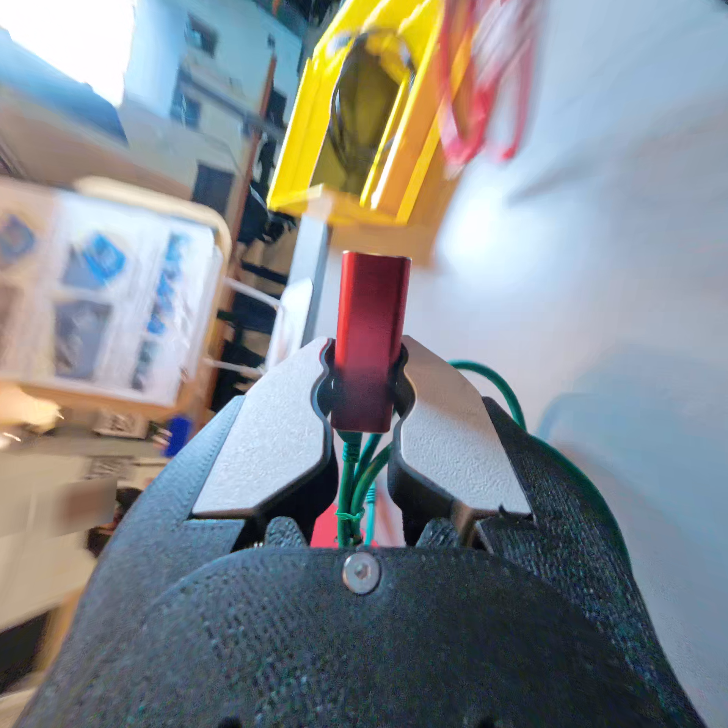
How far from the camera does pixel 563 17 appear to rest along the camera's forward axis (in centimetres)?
22.2

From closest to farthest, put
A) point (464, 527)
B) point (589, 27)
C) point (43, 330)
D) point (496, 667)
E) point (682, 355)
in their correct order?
point (496, 667)
point (464, 527)
point (682, 355)
point (589, 27)
point (43, 330)

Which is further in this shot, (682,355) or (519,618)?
(682,355)

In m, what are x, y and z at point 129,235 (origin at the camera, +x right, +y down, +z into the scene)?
(-0.357, -0.197, 0.466)

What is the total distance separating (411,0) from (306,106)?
23.0cm

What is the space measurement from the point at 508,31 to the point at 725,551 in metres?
0.338

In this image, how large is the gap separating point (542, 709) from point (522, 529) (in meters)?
0.026

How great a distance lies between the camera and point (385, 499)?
0.908ft

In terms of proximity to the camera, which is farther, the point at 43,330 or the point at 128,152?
the point at 128,152

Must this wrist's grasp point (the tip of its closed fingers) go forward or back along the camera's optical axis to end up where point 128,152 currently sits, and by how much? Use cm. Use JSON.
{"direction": "forward", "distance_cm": 373.5}

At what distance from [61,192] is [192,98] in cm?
517.9

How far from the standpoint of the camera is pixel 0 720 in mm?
3115

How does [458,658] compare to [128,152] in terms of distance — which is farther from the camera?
[128,152]

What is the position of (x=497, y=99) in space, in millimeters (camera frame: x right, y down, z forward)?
(114, -226, 261)

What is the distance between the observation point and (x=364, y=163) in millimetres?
410

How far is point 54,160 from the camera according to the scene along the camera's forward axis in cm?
379.2

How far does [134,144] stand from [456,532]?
18.293 ft

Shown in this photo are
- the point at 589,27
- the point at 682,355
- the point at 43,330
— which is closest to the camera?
the point at 682,355

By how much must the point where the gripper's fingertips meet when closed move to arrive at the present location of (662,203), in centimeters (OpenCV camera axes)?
(15.0, -7.1, 0.9)

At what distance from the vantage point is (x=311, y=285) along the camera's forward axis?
0.541 meters

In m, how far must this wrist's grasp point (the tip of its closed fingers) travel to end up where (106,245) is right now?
0.527

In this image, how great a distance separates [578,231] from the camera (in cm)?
18.5

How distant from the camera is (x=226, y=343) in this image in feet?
5.529

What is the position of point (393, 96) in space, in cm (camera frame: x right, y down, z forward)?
(3.9, -34.9, 39.8)

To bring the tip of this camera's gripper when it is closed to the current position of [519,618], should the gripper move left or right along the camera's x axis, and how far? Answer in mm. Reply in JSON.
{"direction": "right", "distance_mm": 23}

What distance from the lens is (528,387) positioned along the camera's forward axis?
0.191 meters

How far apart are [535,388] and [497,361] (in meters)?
0.033
